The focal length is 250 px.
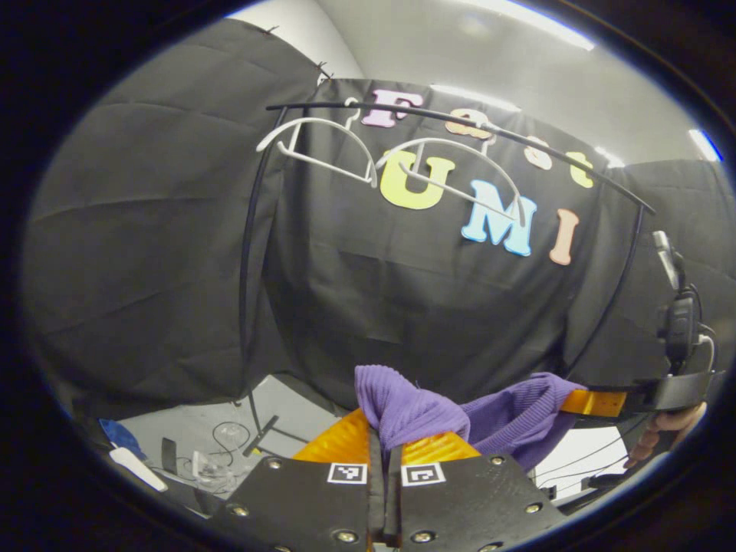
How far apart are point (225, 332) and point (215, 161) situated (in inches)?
34.07

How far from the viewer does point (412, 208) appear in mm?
1015

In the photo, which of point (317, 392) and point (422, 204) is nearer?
point (422, 204)

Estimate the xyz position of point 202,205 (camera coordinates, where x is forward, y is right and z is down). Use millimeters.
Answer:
(762, -654, -313)

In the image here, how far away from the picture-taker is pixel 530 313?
101.2cm

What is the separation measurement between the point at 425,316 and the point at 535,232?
709 mm

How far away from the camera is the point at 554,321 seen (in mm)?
1012

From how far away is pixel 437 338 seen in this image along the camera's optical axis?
1.058 meters

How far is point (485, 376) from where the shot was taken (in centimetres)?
110.7

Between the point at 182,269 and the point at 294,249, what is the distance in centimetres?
53.8

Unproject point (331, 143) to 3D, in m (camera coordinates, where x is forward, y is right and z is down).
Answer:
(1.036, -0.187, -0.740)

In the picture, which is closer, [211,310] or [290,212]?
[211,310]

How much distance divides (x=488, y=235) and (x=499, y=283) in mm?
250

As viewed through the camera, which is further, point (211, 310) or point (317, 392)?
point (317, 392)

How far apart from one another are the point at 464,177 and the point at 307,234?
800 millimetres

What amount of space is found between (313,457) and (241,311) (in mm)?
646

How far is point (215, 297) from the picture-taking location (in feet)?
3.055

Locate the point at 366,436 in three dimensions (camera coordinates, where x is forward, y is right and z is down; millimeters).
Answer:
(88, -2, 82)

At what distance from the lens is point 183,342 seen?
0.788m

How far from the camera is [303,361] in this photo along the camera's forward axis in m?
1.231

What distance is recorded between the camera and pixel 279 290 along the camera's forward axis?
1177 millimetres
